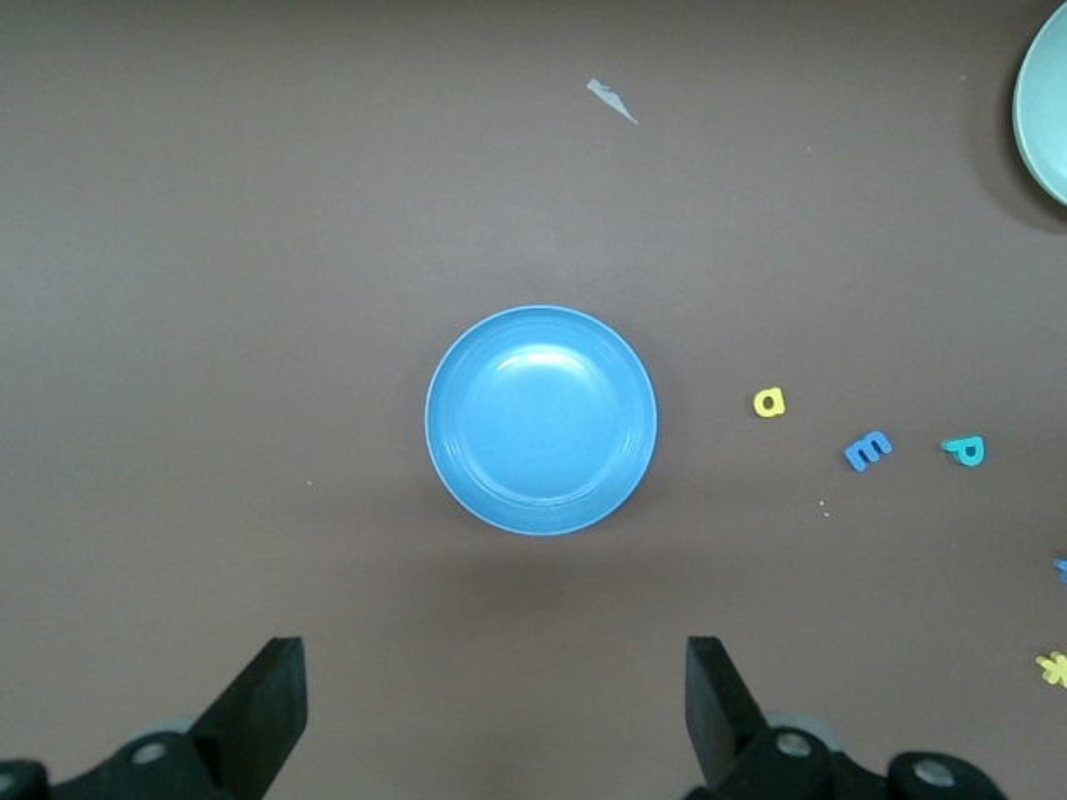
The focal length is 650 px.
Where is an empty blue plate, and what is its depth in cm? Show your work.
Position in the image: (541, 420)
Edge pixels: (424, 420), (657, 420)
Size in pixels = 657 - 424 = 233 px
Real size ≈ 19.9 cm
Depth = focal length * real size / size in pixels = 650 * 19.9 / 233 = 55.5 cm
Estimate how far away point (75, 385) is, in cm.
58.6
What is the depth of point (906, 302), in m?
0.556
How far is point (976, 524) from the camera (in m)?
0.571
